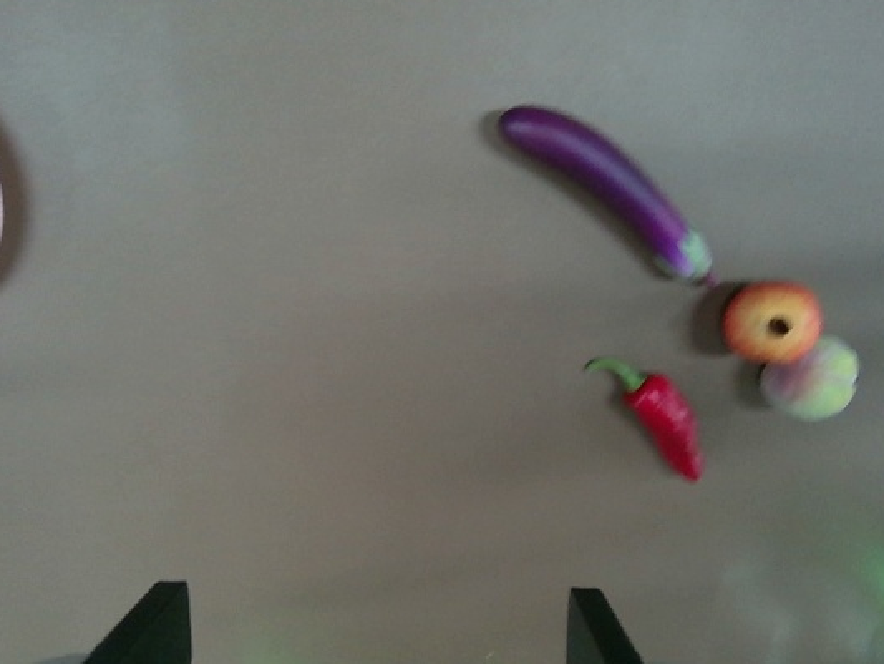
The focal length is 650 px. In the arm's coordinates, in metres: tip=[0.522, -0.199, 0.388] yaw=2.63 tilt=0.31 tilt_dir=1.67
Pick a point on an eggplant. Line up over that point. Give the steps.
Eggplant: at (604, 183)
Where the gripper would land: (318, 298)
Error right in the picture ≈ 0.226 m
Error up in the picture ≈ 0.087 m
Picture right, in the arm's axes = (cos(yaw), sin(yaw)) = (cos(2.63), sin(2.63)) = (-0.872, 0.490)
Picture up, in the arm's axes = (-sin(yaw), cos(yaw)) = (-0.490, -0.872)
Move = error right · picture right + error up · picture up = 0.226 · (-0.872, 0.490) + 0.087 · (-0.490, -0.872) = (-0.240, 0.035) m
Goal = tip + move = (0.522, -0.199) + (-0.240, 0.035) = (0.282, -0.164) m
Length of the move = √((-0.240)² + 0.035²) = 0.243 m
Lined up before the move (within 0.02 m)? 0.243 ≥ 0.02, so no
